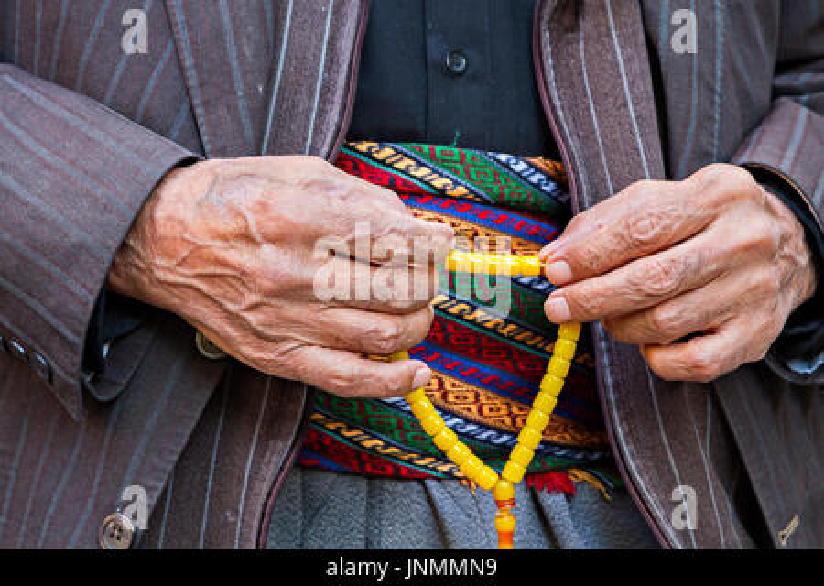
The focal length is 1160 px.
Relative to the camera, the point at 458,312 sits at a depth of 54.7 centimeters.
From where the picture was taken, the patterned belt cloth seen at 471,332 is about 55.1 centimeters away.
In camera coordinates, the beaded tassel seen at 533,416 has a depth of 53.6 centimeters.
